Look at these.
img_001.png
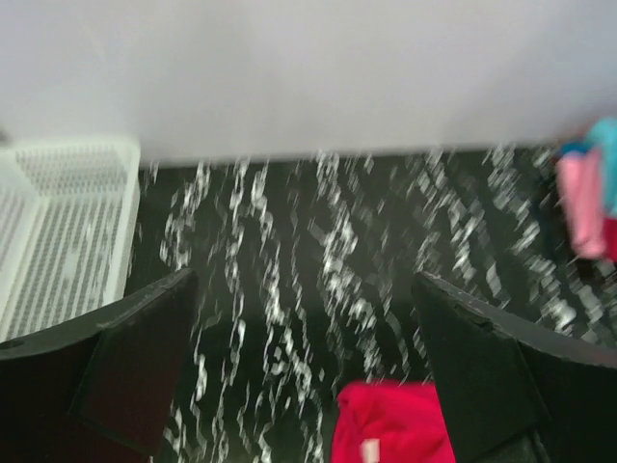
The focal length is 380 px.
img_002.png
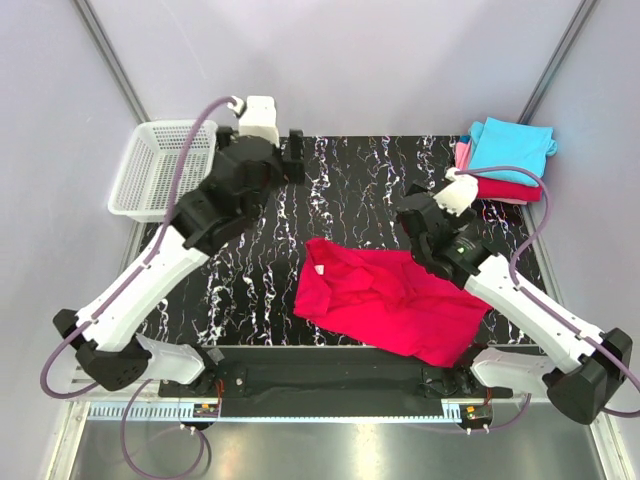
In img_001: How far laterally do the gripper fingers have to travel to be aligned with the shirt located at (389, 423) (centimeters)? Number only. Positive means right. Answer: 10.3
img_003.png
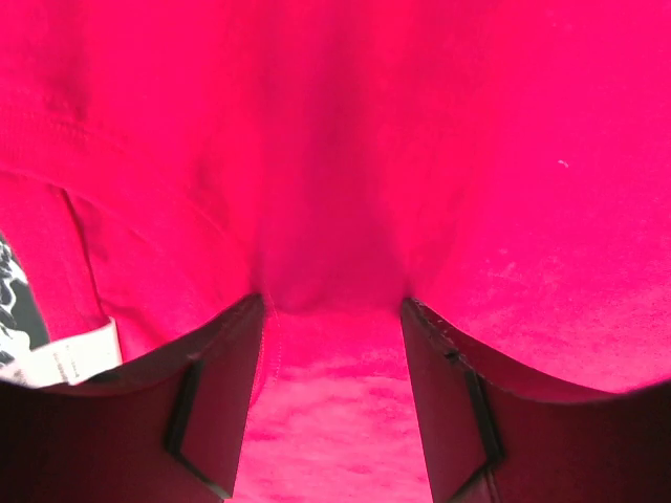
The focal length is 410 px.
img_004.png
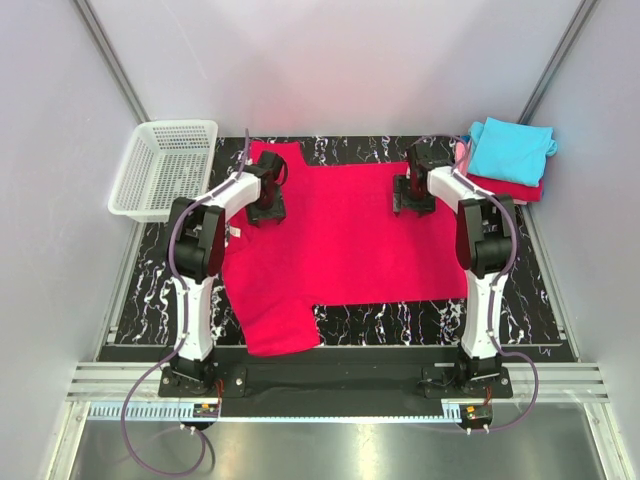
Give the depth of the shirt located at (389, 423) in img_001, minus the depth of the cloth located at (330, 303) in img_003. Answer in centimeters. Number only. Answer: 33.1
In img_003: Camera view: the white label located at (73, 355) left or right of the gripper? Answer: left
